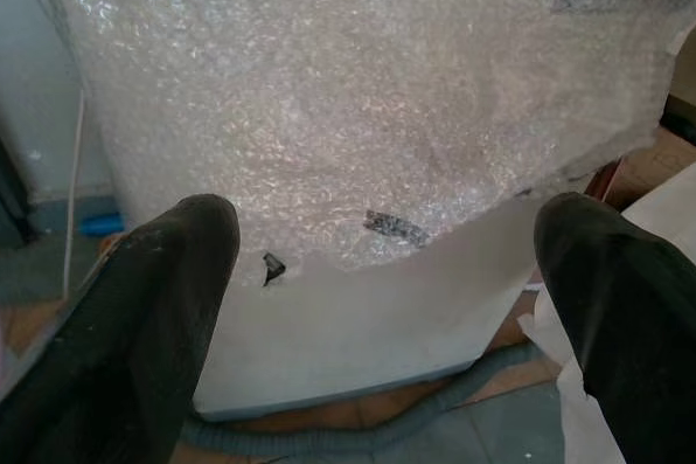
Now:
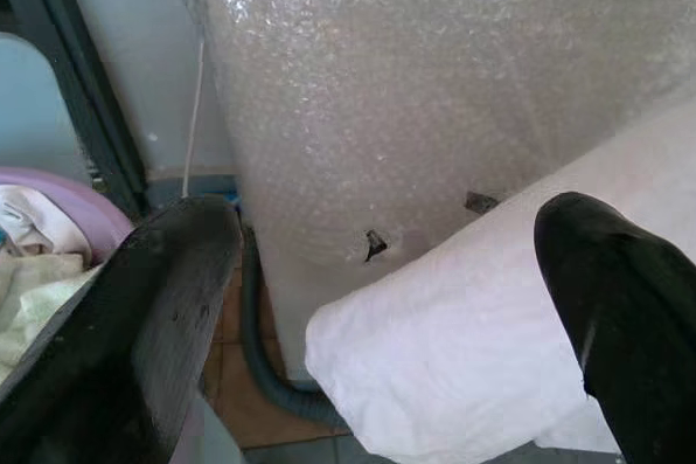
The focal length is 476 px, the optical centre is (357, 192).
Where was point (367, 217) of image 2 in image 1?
[263, 241]
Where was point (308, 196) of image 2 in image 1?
hidden
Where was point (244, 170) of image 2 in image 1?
[125, 195]
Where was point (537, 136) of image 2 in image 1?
[432, 152]
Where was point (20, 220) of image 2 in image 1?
out of view
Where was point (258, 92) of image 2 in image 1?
[133, 111]
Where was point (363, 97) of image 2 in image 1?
[250, 116]
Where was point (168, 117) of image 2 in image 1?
[53, 133]
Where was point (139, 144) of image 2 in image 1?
[18, 163]
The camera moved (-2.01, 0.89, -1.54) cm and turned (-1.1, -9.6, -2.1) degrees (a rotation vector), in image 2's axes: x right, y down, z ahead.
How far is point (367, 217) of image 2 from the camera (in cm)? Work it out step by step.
In image 1: (263, 241)
Lens distortion: small
Corrected for the turn = (263, 241) rotated by (1.1, 9.6, 2.1) degrees = (343, 229)
Disparity in x = 343 - 367 = -24 px
Pixels from centre = 343 - 357 = -14 px
Depth = (focal length * move right - pixels from centre * move ahead) / disparity = (476 * (-2.01) - (-14) * (-1.54)) / (-24) = (-956.76 - 21.56) / (-24) = -978.32 / (-24) = 40.8 cm
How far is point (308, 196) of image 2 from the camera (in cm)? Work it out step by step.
In image 1: hidden, so can't triangulate
Estimated depth: about 39.6 cm
